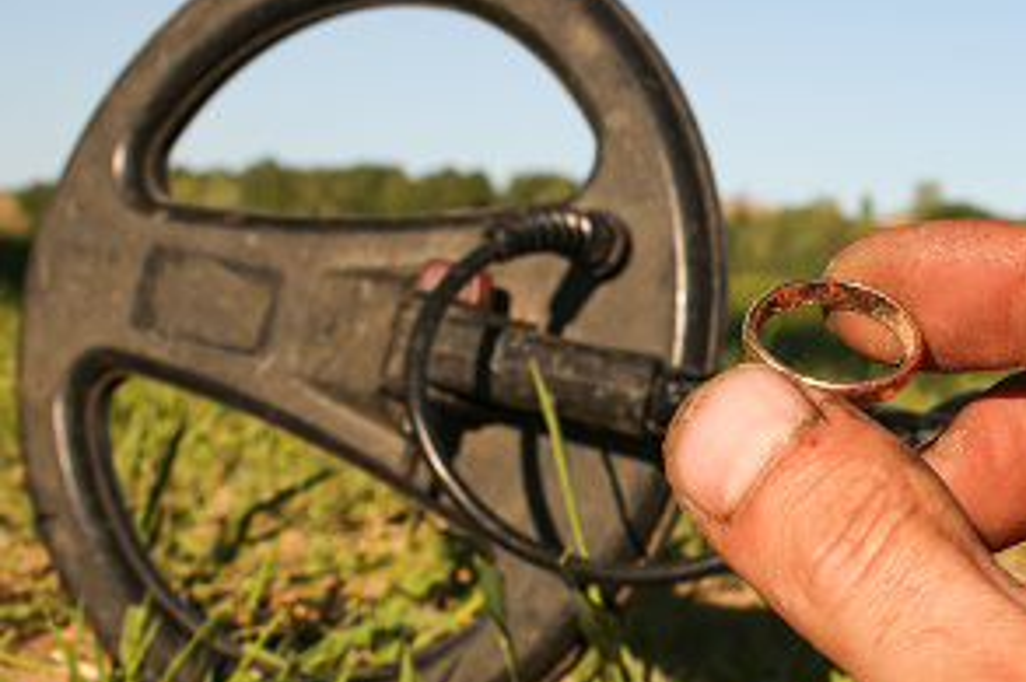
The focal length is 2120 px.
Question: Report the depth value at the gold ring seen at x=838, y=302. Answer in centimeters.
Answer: Around 25.3 cm.

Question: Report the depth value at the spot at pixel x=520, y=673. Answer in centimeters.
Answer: Around 33.2 cm.

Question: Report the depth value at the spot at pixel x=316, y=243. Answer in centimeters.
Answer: Around 37.0 cm.

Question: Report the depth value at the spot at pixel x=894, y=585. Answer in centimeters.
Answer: Around 20.5 cm.

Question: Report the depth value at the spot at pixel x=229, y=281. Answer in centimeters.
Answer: Around 37.6 cm.

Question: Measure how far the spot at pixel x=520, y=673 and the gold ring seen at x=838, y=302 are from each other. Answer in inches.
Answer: They're about 4.1 in apart.

